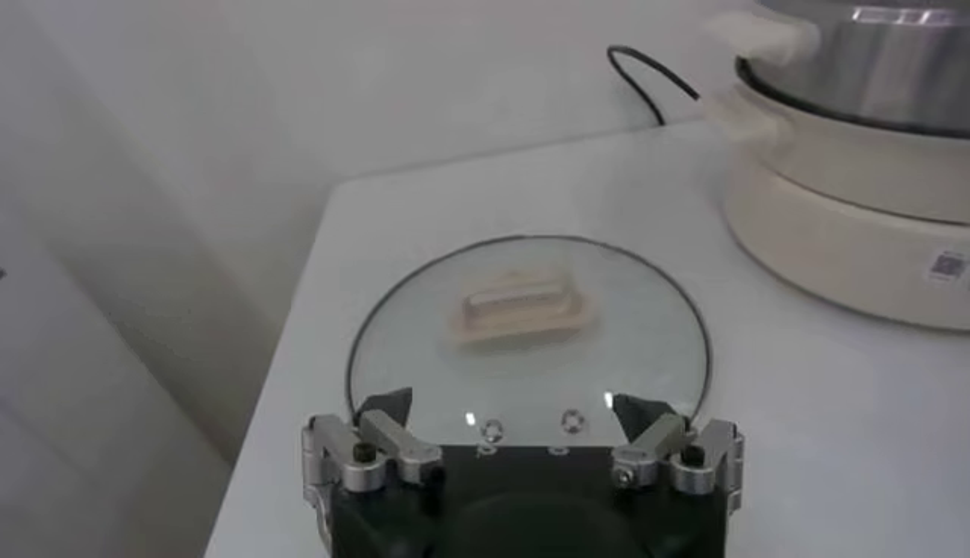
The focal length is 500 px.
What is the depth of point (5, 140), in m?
0.593
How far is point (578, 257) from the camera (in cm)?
46.9
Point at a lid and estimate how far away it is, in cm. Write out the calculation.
Pixel: (540, 325)
Opposite edges: (355, 341), (707, 341)
Size in the image = 707 - 355 = 352 px
True size: about 28.4 cm
Depth = focal length * true size / size in the image = 500 * 28.4 / 352 = 40.3 cm
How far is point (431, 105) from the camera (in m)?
0.631
